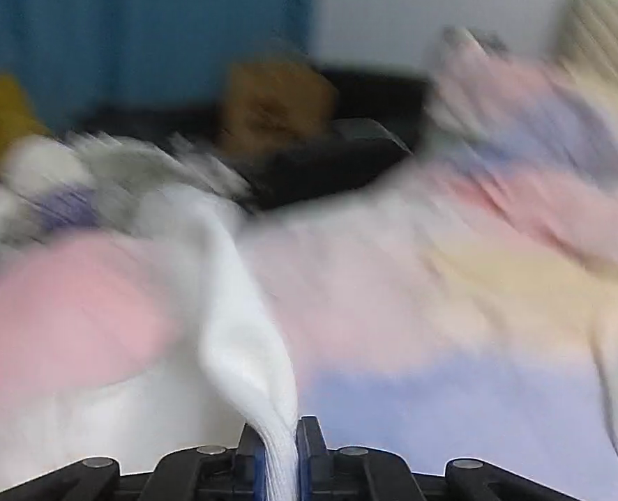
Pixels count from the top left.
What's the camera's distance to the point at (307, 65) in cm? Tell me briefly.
The point at (307, 65) appears at a camera distance of 139.4 cm.
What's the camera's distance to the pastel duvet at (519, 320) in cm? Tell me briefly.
The pastel duvet at (519, 320) appears at a camera distance of 41.4 cm.
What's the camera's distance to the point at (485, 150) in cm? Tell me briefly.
The point at (485, 150) appears at a camera distance of 86.1 cm.
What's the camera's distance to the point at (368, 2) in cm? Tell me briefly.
The point at (368, 2) appears at a camera distance of 158.2 cm.
